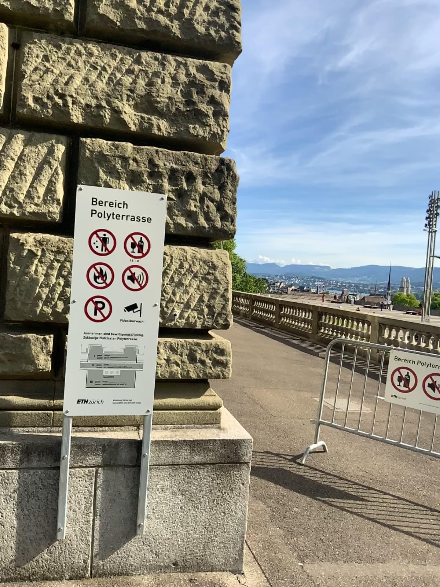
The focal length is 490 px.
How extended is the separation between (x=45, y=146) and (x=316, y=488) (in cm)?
309

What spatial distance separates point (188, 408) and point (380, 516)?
1769 mm

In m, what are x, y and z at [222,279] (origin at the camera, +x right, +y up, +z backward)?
(0.02, 0.04, -2.81)

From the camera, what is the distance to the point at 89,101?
2500 millimetres

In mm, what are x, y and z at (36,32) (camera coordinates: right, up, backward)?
(-924, 1291, -2477)

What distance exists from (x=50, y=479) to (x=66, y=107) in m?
1.85

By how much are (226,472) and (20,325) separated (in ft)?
4.33

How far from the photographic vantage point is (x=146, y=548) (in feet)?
8.20

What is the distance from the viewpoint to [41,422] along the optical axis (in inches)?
96.9

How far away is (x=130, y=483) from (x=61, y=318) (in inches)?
36.0

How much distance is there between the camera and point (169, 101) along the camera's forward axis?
2582mm

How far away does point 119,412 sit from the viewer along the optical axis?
7.79 ft

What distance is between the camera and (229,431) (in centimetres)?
265

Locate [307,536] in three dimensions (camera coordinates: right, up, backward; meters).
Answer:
(0.55, -1.56, -3.05)

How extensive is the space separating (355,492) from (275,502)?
723mm

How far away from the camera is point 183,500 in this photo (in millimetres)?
2545

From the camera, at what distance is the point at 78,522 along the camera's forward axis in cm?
241

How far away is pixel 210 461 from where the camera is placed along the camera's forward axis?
101 inches
